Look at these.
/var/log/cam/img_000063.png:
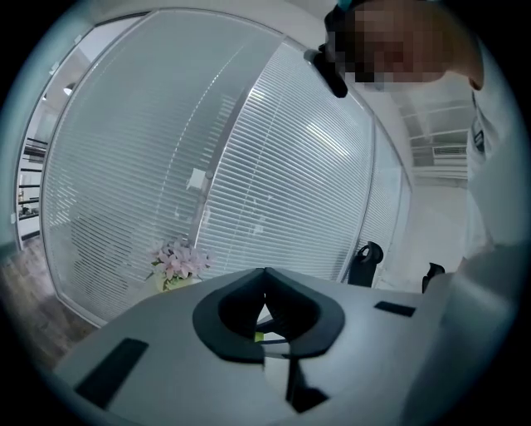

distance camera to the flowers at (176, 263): 10.7 inches
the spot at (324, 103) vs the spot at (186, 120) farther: the spot at (324, 103)
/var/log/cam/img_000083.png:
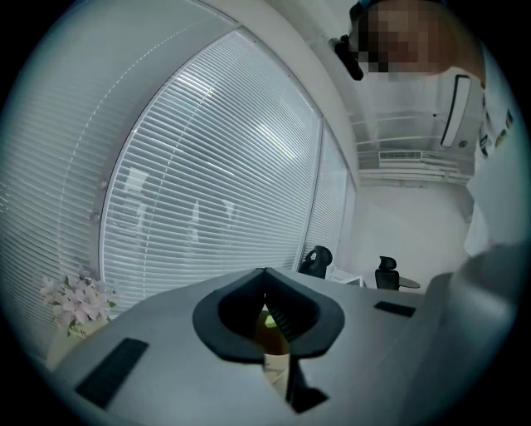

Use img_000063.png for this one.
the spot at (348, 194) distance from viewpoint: 30.5 inches
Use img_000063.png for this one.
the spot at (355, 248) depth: 33.9 inches
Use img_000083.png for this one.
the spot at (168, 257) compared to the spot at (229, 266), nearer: the spot at (168, 257)
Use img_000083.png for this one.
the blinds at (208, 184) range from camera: 17.6 inches
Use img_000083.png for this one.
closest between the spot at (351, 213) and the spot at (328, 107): the spot at (328, 107)
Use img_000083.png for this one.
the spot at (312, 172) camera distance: 37.6 inches
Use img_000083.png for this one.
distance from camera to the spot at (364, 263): 86.0 inches
